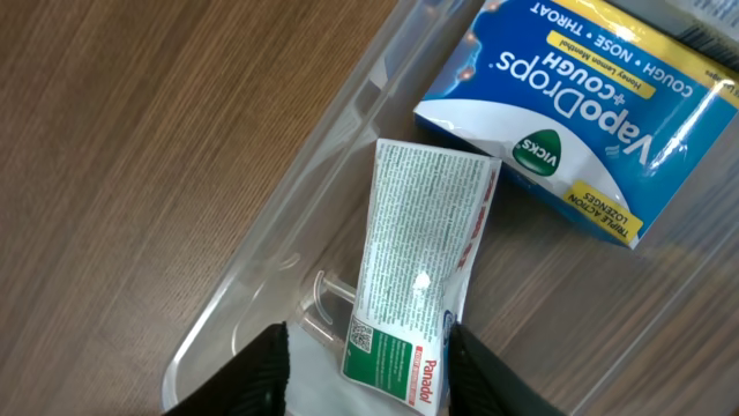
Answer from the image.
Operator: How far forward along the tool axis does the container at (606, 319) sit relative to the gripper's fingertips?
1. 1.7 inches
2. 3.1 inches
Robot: 2.
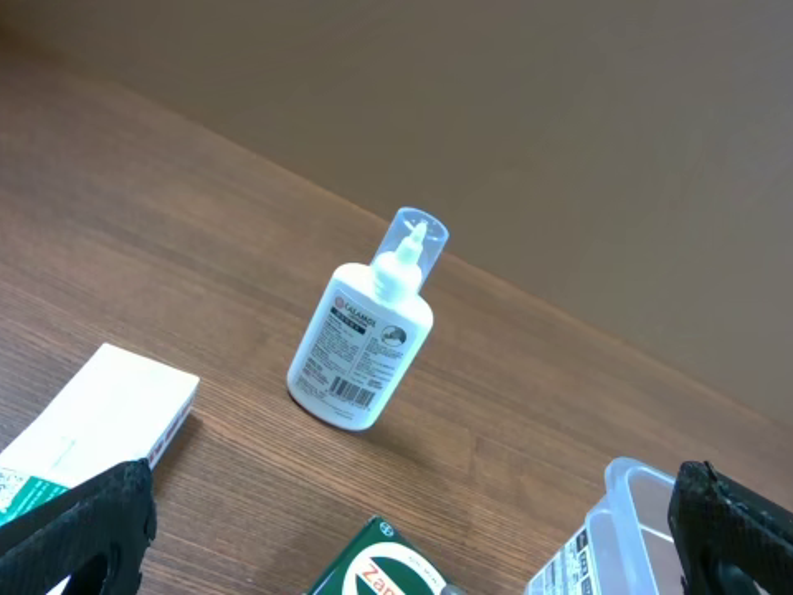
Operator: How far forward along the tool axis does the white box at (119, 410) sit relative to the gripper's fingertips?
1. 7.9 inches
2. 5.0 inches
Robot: 2.
